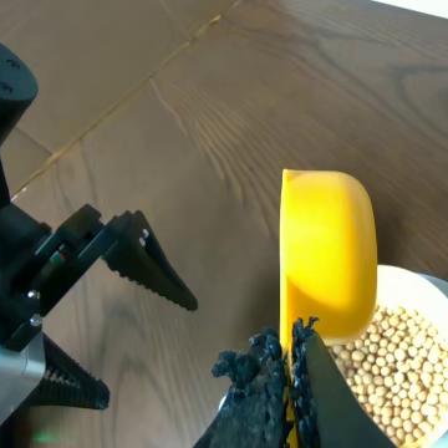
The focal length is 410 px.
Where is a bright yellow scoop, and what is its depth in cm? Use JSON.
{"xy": [326, 224], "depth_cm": 11.4}
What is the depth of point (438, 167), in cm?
39.3
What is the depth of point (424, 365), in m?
0.253
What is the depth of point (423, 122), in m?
0.432
